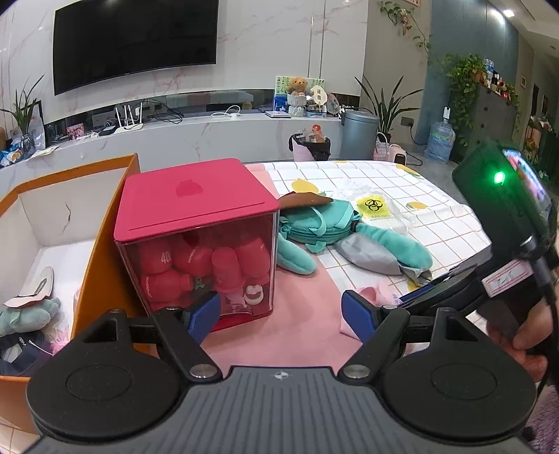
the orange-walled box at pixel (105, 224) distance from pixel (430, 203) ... 50.6cm.
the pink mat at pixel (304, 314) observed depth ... 23.9cm.
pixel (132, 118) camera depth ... 139.2cm.
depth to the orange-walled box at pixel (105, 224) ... 14.5cm.
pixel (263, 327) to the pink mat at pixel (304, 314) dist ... 4.2cm.
